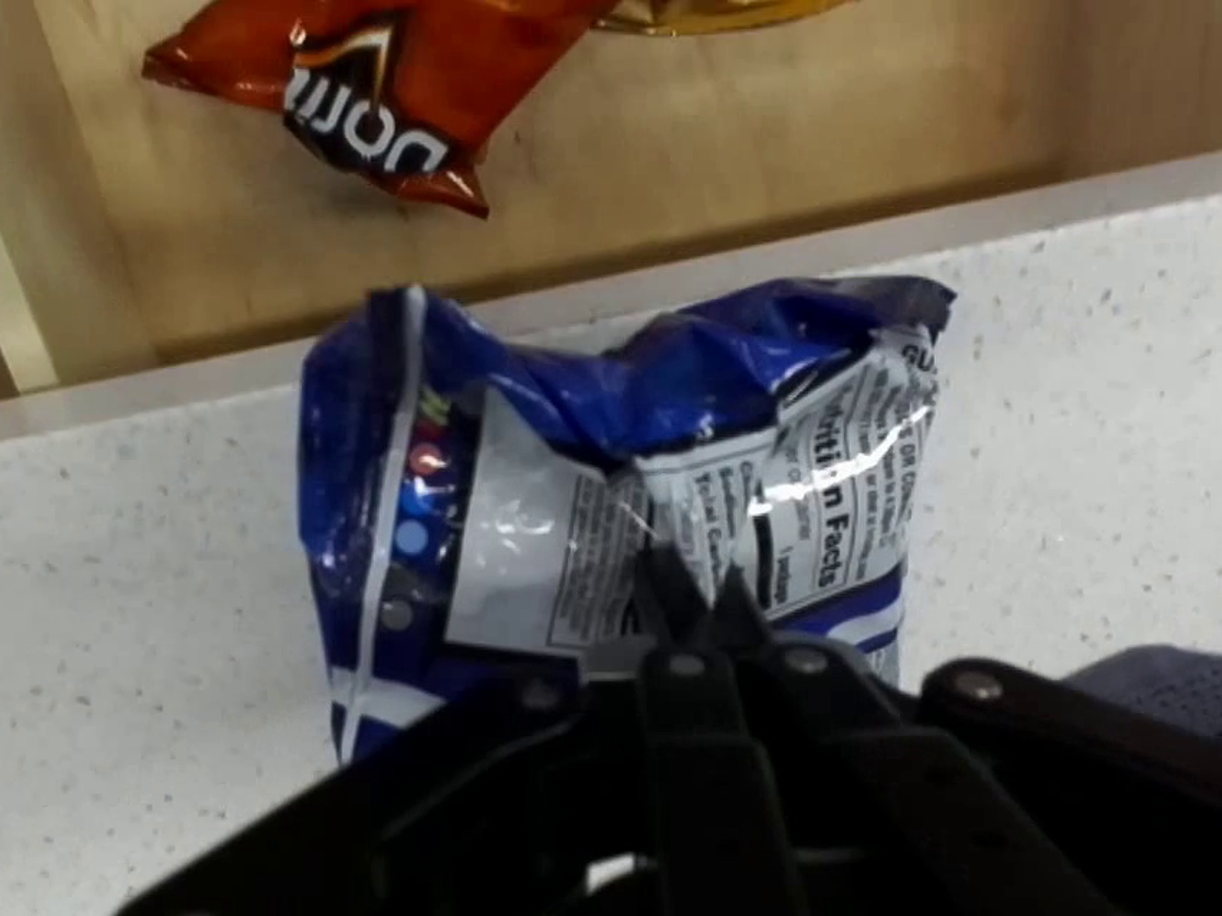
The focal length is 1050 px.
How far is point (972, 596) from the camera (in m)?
0.275
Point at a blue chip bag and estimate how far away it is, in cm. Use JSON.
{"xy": [508, 462], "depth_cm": 15.6}
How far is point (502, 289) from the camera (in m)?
0.394
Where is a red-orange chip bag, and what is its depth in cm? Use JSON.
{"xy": [393, 76], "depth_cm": 30.5}
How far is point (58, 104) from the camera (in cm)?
35.3
